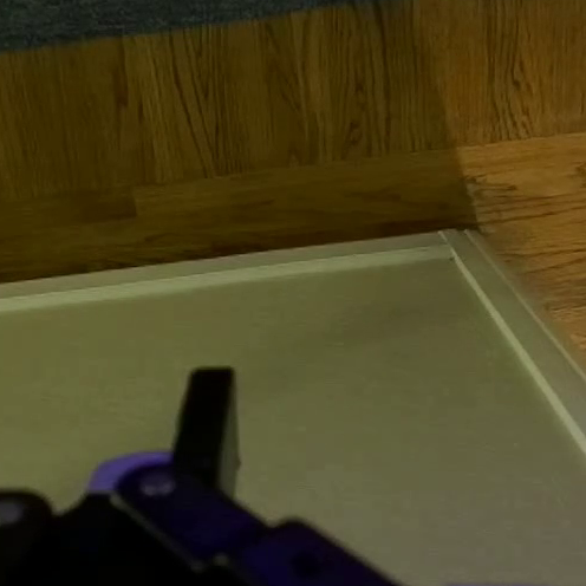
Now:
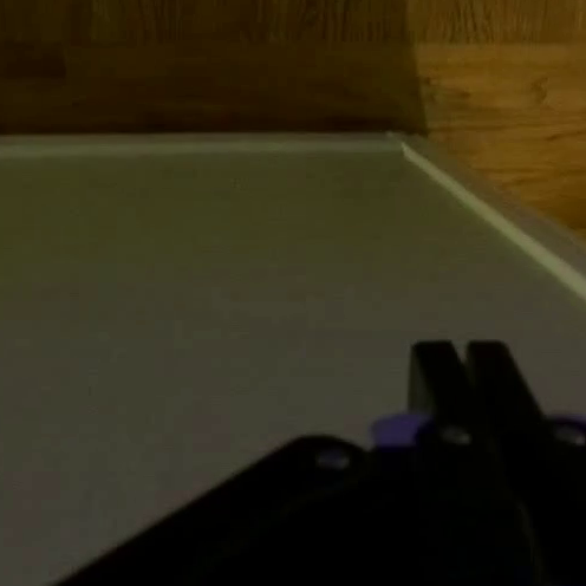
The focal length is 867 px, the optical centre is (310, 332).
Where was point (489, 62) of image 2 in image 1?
[532, 154]
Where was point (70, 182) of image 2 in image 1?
[144, 336]
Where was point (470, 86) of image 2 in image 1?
[516, 179]
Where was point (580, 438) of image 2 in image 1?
on the gripper
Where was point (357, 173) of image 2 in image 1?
[405, 298]
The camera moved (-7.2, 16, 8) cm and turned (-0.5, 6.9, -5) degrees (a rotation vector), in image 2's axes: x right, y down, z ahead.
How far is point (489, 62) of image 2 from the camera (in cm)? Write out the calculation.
Same point in image 1: (532, 154)
Lens distortion: small
With the camera's turn undone = (532, 154) rotated by (0.5, -6.9, 5) degrees = (438, 166)
Shift in y = 166 - 62 = 104 px
Pixels from centre = 166 - 332 = -166 px
Depth = (focal length · move down - pixels from centre · move ahead) / shift = (867 · 16 - (-166) · 8) / 104 = (13872 - (-1328)) / 104 = 15200 / 104 = 146.2 cm
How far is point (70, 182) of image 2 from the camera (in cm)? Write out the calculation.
Same point in image 1: (144, 336)
Lens distortion: small
With the camera's turn undone = (144, 336) rotated by (0.5, -6.9, 5) degrees = (33, 309)
Shift in y = 309 - 182 = 127 px
Pixels from centre = 309 - 332 = -23 px
Depth = (focal length · move down - pixels from centre · move ahead) / shift = (867 · 16 - (-23) · 8) / 127 = (13872 - (-184)) / 127 = 14056 / 127 = 110.7 cm
